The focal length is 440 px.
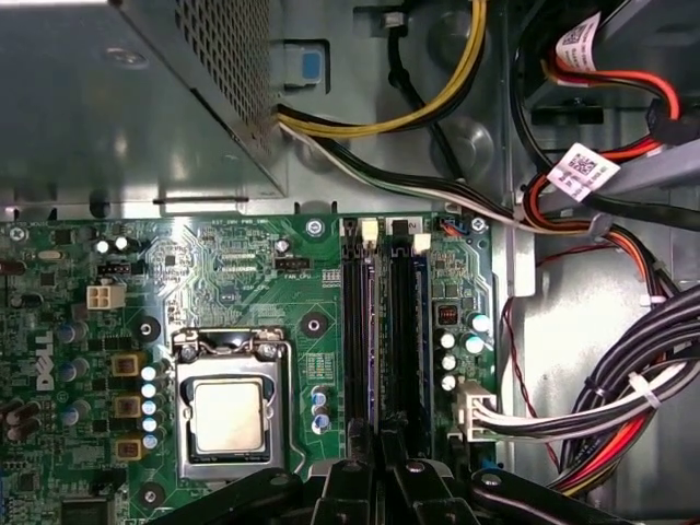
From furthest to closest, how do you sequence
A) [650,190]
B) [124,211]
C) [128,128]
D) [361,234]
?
[124,211]
[361,234]
[650,190]
[128,128]

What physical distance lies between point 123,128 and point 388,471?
0.103 meters

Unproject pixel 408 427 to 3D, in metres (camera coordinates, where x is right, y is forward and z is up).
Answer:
(0.025, 0.182, -0.067)

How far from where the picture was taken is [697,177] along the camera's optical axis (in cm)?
10.0

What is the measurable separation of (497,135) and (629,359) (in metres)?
0.115

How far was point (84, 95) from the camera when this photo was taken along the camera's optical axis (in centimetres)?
8.0

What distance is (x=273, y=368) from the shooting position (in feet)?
0.624

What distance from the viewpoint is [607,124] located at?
200 mm

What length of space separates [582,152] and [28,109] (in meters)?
0.131

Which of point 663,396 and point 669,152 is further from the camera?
point 663,396

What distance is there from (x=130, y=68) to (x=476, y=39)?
0.110 metres

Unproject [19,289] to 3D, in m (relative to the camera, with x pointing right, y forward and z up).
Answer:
(-0.150, 0.194, -0.009)

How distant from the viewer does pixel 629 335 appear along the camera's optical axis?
14.7 centimetres

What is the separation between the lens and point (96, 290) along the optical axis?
0.186 meters

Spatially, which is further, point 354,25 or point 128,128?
point 354,25

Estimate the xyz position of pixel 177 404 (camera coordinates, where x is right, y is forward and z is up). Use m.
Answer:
(-0.075, 0.189, -0.059)

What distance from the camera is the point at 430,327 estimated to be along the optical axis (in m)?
0.175

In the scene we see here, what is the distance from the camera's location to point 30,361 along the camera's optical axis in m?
0.194

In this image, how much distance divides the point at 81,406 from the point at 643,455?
27.1 centimetres

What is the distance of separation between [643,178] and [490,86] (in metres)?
0.115

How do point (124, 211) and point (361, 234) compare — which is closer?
point (361, 234)

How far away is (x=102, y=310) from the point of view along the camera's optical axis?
0.638 ft

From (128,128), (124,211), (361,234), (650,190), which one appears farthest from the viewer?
(124,211)
